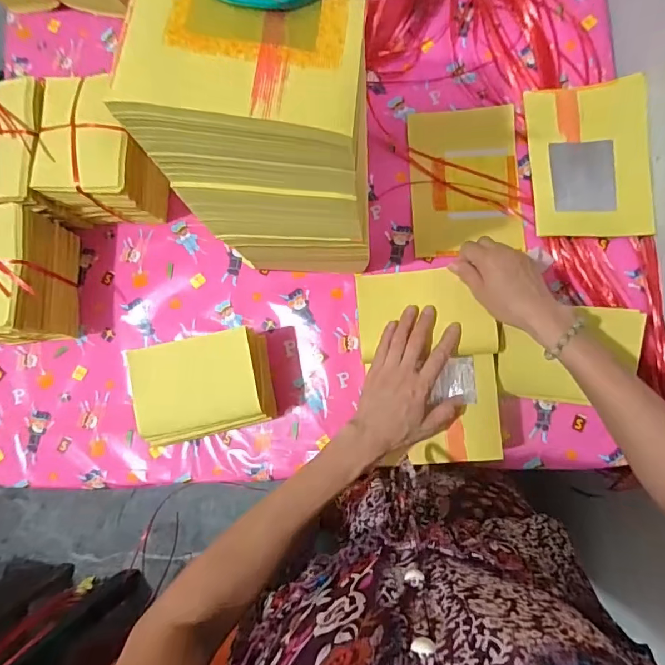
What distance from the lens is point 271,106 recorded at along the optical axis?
0.283 metres

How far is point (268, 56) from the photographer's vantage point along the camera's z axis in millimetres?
290

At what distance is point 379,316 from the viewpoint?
521mm

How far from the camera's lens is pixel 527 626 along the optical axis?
23.4 cm

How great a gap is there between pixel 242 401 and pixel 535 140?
0.550 meters

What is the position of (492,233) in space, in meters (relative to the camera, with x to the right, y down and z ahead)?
(0.236, -0.146, 0.617)

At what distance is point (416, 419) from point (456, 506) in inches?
3.68

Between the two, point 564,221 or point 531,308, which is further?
point 564,221

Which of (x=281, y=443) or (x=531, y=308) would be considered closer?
(x=531, y=308)

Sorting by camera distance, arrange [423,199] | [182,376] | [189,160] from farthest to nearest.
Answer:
[423,199]
[182,376]
[189,160]

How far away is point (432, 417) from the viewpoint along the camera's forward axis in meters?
0.477

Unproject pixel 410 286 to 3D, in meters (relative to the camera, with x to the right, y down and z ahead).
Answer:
(0.096, -0.057, 0.518)

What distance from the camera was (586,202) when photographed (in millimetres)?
594

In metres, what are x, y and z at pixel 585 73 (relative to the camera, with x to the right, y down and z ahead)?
(0.387, -0.396, 0.622)

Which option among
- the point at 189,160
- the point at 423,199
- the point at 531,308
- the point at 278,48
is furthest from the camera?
the point at 423,199

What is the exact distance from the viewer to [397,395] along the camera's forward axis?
0.470 m

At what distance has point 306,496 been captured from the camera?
0.413 m

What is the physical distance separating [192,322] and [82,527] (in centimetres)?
114.5

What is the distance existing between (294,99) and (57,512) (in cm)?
157.8

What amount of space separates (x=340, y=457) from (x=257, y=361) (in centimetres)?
20.0

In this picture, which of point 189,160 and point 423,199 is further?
point 423,199

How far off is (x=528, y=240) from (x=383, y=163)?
245 millimetres

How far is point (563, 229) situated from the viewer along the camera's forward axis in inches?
23.42
